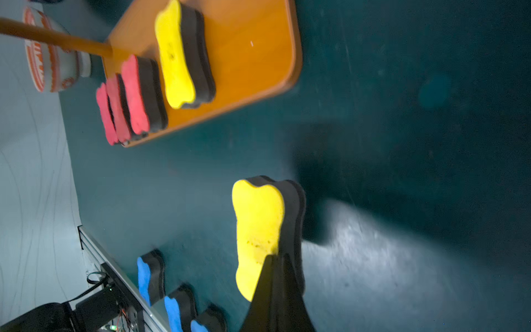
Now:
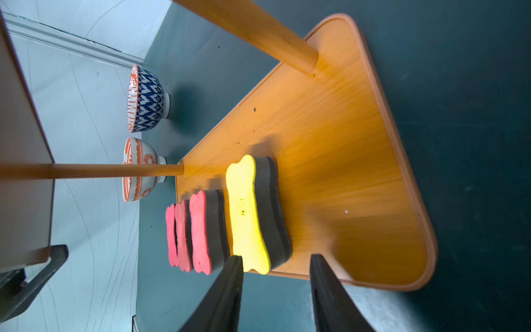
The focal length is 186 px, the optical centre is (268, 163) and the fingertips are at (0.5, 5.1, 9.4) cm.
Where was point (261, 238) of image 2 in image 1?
[187, 73]
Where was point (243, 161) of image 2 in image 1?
[170, 7]
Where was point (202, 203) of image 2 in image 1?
[135, 67]
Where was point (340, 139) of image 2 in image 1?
out of view
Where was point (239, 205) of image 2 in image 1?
[168, 50]
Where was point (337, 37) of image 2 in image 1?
out of view
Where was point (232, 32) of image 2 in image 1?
out of view
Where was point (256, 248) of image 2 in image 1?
[185, 84]
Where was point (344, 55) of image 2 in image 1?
out of view
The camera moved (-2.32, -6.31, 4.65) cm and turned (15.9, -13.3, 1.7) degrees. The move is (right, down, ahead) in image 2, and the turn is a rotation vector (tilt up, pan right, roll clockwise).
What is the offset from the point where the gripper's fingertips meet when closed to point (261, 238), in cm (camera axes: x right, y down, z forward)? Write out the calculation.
In image 1: (187, 73)
Lens distortion: small, but non-square pixels can throw off triangulation
Depth ≈ 11.5 cm
Right of the camera ≈ -0.5 cm
Down from the camera ≈ 4.4 cm
From the fingertips = (right, down, depth) - fingertips = (-0.5, 4.4, 11.5) - (0.5, 5.1, 9.4) = (-1.0, -0.7, 2.1) cm
Between the fingers? no
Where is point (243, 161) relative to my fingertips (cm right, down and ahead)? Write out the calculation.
In image 1: (170, 7)
Lens distortion: small, but non-square pixels can throw off triangulation
Depth ≈ 13.2 cm
Right of the camera = (x - centre x) × depth / focal length = (243 - 268) × 13.2 / 186 = -1.8 cm
Down from the camera = (y - centre y) × depth / focal length = (161 - 163) × 13.2 / 186 = -0.1 cm
From the fingertips = (right, down, depth) - fingertips = (-1.8, -0.1, 13.2) - (0.5, 5.1, 9.4) = (-2.3, -5.2, 3.8) cm
Between the fingers? no
